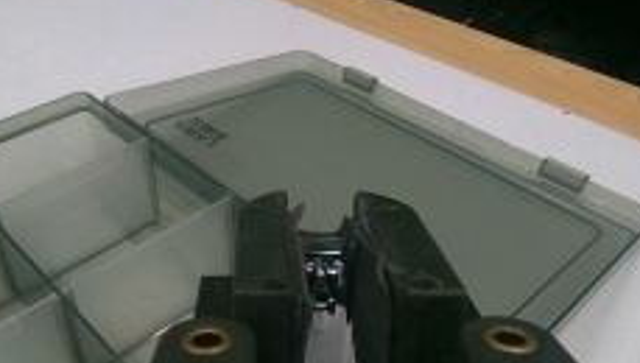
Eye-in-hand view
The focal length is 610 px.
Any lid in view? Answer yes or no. yes
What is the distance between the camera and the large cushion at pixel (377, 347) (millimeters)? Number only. not in the image
